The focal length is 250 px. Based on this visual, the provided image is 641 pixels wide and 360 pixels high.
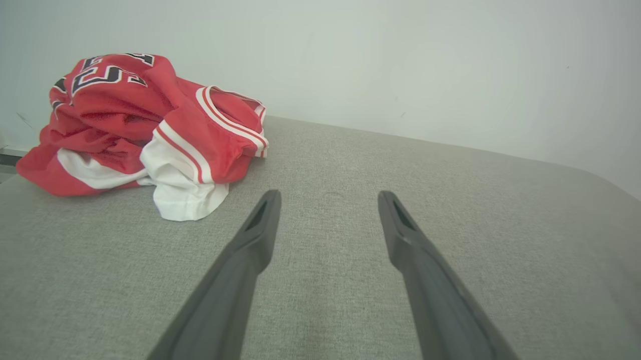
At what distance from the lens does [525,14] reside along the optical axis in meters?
0.52

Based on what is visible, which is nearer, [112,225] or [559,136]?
[112,225]

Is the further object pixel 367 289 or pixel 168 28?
pixel 168 28

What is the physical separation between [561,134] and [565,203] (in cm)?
50.1

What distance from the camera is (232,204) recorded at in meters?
0.24

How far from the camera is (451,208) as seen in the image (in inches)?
11.32

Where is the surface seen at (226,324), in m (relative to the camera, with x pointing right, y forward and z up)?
(-0.024, 0.060, -0.034)

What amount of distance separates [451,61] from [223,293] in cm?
70.3

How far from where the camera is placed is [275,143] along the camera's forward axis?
1.152 feet

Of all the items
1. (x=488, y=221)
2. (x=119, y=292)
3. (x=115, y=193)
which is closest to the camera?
(x=119, y=292)

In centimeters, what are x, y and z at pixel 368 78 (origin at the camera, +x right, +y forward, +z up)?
(11.8, 59.5, 27.8)

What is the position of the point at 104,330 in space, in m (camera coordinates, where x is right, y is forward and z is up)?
(-0.142, 0.149, -0.092)

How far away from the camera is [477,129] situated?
0.67 m

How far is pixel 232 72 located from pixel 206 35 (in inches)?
3.66

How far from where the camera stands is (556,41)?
0.55m

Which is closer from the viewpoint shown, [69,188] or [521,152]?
[69,188]

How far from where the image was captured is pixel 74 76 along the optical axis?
0.655 feet

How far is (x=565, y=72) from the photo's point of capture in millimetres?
585

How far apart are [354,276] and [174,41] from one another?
655 millimetres

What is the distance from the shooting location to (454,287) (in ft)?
0.21

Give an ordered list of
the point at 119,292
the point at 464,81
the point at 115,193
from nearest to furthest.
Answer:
1. the point at 119,292
2. the point at 115,193
3. the point at 464,81

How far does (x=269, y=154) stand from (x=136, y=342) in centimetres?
23.4

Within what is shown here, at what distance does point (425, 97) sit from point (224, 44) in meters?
0.51
